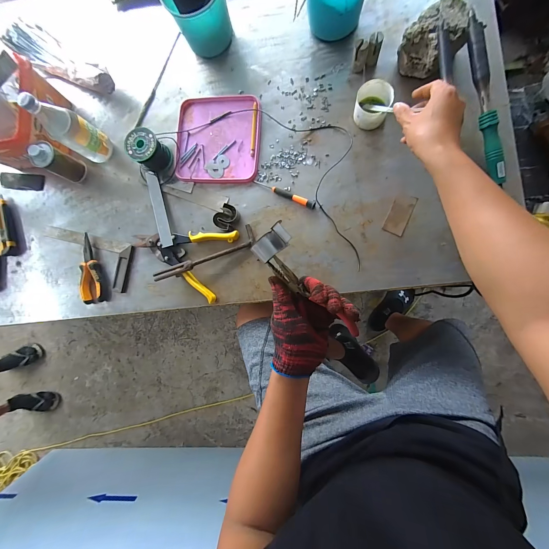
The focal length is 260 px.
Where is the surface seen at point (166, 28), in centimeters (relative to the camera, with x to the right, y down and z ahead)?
(-26.0, -59.2, 62.7)

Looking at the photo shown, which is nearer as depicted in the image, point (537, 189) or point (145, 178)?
point (145, 178)

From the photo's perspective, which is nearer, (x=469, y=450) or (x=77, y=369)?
(x=469, y=450)

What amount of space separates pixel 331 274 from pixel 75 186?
0.640 m

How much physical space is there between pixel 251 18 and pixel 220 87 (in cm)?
16.8

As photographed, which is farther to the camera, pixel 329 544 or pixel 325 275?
pixel 325 275

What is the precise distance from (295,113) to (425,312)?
1059mm

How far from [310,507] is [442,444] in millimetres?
277

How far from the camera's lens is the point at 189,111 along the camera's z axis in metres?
0.587

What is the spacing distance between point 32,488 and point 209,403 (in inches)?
32.31

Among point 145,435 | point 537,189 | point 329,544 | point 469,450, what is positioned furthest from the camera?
point 145,435

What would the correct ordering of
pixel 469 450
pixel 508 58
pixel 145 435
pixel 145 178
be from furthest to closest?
pixel 145 435
pixel 508 58
pixel 145 178
pixel 469 450

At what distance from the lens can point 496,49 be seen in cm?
49.3

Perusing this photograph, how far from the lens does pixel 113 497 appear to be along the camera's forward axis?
3.567ft

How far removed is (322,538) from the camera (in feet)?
0.875

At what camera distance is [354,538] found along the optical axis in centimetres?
25.7

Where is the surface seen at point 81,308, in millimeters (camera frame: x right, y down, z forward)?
(-458, 80, 618)

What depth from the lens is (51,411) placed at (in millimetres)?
1430

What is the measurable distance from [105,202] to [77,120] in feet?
0.540

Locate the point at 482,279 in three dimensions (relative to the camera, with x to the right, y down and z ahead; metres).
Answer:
(0.251, 0.007, 0.314)

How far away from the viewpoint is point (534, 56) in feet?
3.444

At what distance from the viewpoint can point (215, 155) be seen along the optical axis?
1.885ft

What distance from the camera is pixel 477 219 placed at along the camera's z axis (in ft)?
1.043
